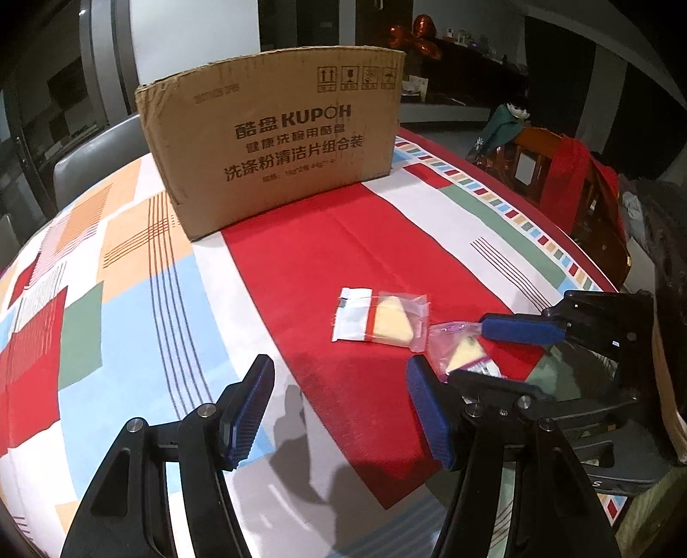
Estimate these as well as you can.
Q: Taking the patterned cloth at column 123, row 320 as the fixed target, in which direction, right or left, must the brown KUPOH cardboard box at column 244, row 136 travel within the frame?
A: Left
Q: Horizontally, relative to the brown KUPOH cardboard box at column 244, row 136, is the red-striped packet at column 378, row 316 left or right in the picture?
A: Right
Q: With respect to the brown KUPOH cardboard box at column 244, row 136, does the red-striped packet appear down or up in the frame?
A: Down
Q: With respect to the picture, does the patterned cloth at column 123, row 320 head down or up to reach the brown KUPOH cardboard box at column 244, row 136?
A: Up
